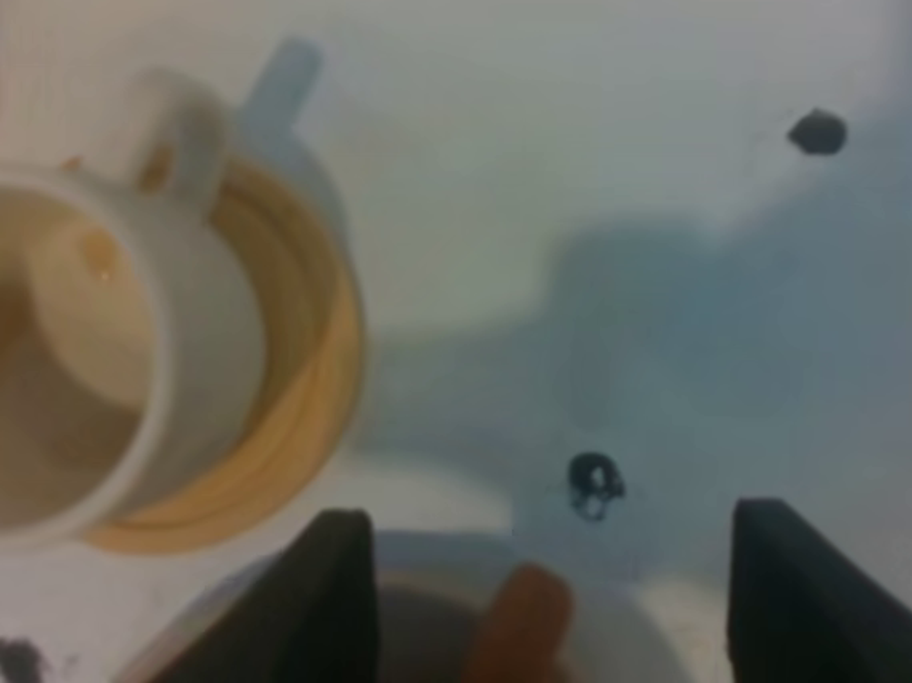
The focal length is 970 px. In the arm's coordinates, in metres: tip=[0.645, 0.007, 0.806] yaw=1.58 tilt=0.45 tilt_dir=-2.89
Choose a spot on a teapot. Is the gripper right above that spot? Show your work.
Teapot: pixel (528, 624)
Spot straight below the gripper: (552, 485)
Error right in the picture: about -0.004 m
Error up in the picture: about -0.022 m
Picture right, in the arm's axes = (cos(yaw), sin(yaw)) = (cos(1.58), sin(1.58)) = (-0.009, 1.000)
Picture up, in the arm's axes = (-sin(yaw), cos(yaw)) = (-1.000, -0.009)
Move = error right * picture right + error up * picture up = -0.004 * (-0.009, 1.000) + (-0.022) * (-1.000, -0.009) = (0.022, -0.004) m
New position = tip + move = (0.645, 0.007) + (0.022, -0.004) = (0.667, 0.003) m
Distance to move = sqrt(0.022^2 + (-0.004)^2) = 0.022 m
Lined up (within 0.02 m)? 0.022 >= 0.02, so no
